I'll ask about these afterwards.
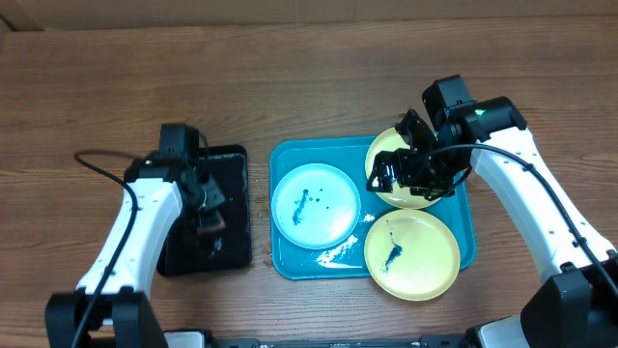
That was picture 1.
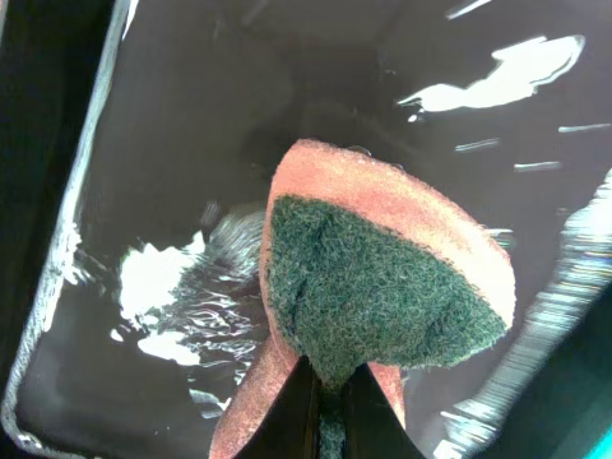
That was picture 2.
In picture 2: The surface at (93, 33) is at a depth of 126mm.
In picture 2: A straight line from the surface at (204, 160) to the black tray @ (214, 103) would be 19mm long.
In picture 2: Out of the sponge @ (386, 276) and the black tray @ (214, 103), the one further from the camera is the black tray.
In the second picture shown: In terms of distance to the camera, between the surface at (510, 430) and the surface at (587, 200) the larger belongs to the surface at (510, 430).
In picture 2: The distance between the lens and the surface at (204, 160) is 140mm.
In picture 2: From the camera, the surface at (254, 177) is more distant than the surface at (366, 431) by 80mm.
